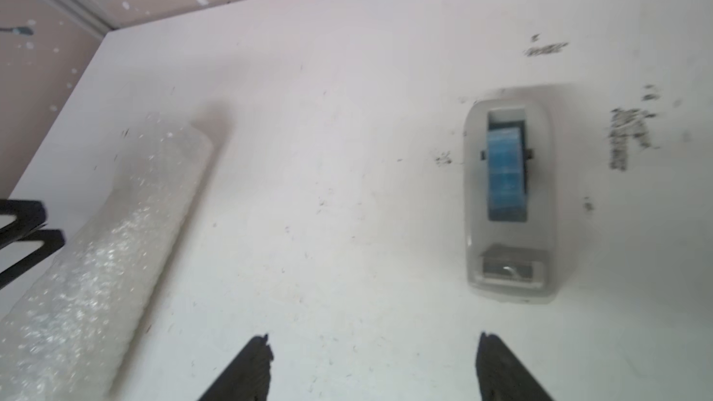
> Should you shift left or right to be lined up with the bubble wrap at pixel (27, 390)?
Left
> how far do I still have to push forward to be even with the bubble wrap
0.090 meters
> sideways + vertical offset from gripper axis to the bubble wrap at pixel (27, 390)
0.274 meters to the left and 0.173 meters down
